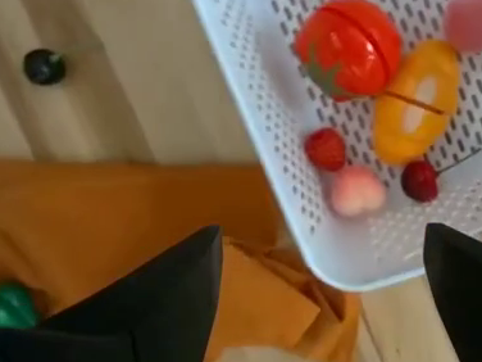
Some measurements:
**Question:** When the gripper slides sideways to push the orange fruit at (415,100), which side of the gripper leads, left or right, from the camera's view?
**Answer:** Right.

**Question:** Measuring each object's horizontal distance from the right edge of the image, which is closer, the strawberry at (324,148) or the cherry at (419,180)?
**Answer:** The cherry.

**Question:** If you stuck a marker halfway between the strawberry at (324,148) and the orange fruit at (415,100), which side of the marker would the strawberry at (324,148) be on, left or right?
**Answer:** Left.

